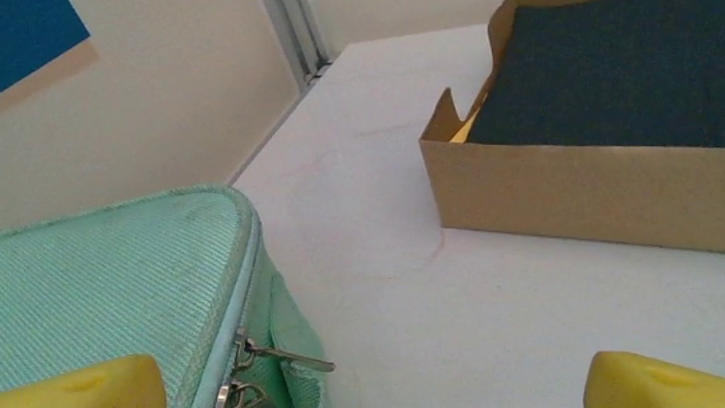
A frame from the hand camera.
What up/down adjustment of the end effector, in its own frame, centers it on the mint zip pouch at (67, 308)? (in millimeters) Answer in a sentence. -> In the gripper's own frame, the vertical correction needed to align with the mint zip pouch at (67, 308) is 47 millimeters down.
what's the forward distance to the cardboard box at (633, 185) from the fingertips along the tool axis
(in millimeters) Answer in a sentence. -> The approach depth from the fingertips to the cardboard box at (633, 185) is about 132 millimeters.
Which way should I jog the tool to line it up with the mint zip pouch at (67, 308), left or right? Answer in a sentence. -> In this image, the mint zip pouch at (67, 308) sits on the gripper's left.
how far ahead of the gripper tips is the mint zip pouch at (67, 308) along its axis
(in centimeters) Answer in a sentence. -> In the gripper's forward direction, the gap from the tips to the mint zip pouch at (67, 308) measures 7.7 centimeters.
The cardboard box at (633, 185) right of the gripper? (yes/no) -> yes
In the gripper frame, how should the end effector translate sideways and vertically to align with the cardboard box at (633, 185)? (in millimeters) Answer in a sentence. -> To center the cardboard box at (633, 185) on the tool axis, the gripper moves 112 millimeters right and 25 millimeters down.
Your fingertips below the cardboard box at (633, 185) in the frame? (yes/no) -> Yes.
